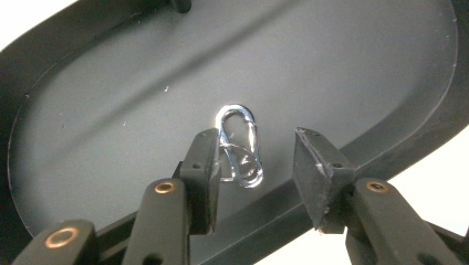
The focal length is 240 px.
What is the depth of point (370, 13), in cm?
14.8
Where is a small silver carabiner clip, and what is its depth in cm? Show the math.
Location: (248, 181)
Opposite edges: (235, 105), (243, 186)
Apparent size = sqrt((243 - 235)^2 + (186 - 105)^2) = 81 px
Real size: about 4.9 cm
Distance = focal length * real size / apparent size = 240 * 4.9 / 81 = 14.5 cm
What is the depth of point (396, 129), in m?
0.14
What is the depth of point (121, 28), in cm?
14.5
